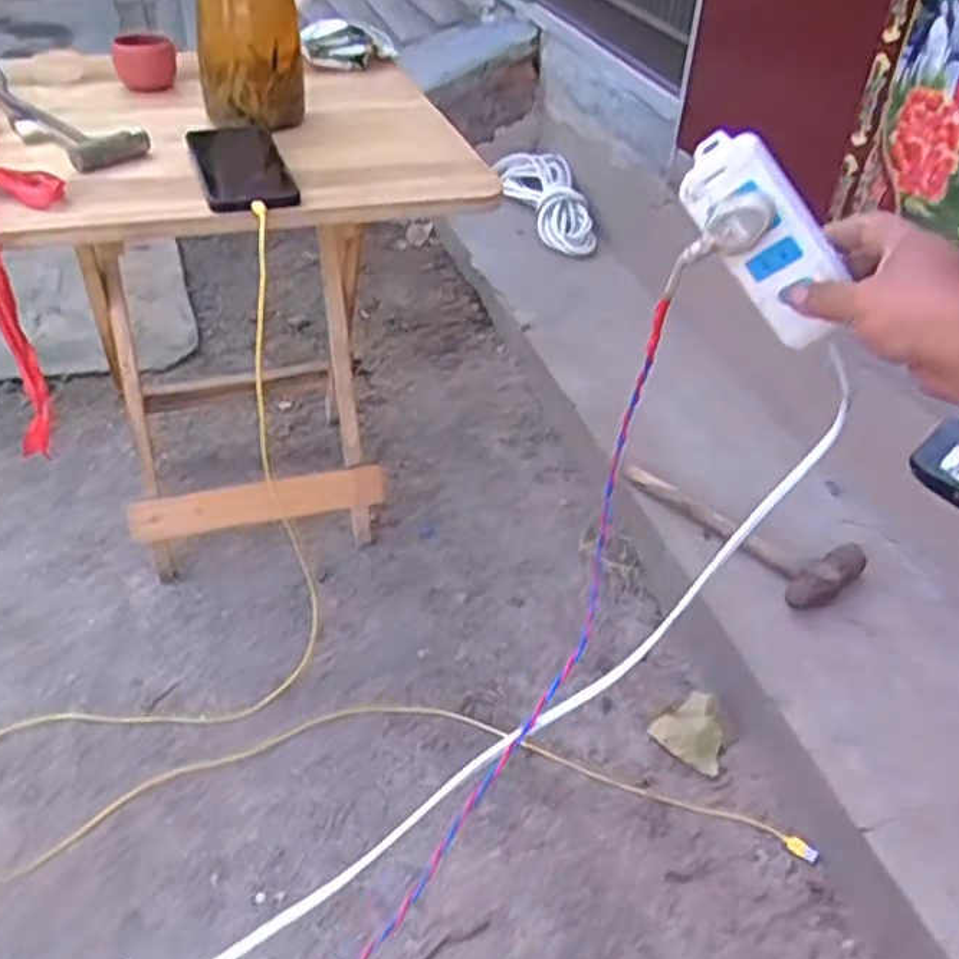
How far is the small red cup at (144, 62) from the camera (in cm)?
100.0
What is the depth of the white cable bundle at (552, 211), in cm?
182.8
